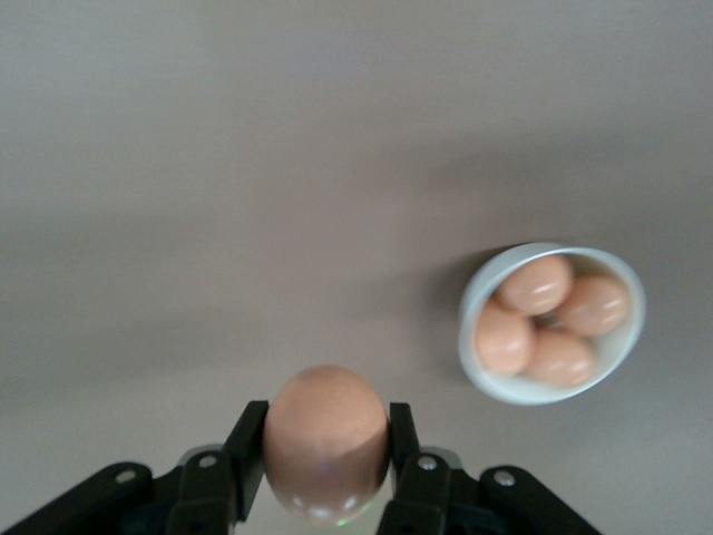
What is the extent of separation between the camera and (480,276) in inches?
12.06

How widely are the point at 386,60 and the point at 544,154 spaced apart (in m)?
0.121

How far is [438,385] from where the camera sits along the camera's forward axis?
0.353 meters

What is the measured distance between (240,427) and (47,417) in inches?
12.00

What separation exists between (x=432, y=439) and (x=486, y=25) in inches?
12.54

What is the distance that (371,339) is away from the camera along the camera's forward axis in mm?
333

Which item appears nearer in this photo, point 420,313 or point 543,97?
point 543,97

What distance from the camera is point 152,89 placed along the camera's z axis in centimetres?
25.7

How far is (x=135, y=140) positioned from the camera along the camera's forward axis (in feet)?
0.879

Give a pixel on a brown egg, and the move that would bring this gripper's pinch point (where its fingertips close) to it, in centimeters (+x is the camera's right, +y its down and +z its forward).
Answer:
(325, 438), offset (0.0, -0.5, -2.6)

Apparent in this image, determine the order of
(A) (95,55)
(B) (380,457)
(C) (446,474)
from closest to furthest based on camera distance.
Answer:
(C) (446,474) → (B) (380,457) → (A) (95,55)

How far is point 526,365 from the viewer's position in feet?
0.956

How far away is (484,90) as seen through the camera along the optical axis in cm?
26.8

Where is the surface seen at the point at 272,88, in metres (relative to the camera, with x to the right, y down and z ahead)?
(-0.053, -0.110, 0.261)

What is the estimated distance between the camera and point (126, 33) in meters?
0.245

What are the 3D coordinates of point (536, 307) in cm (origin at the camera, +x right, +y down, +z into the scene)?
(11.4, 2.4, 27.7)

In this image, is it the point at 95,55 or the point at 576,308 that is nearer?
the point at 95,55

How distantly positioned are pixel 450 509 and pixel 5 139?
320 mm
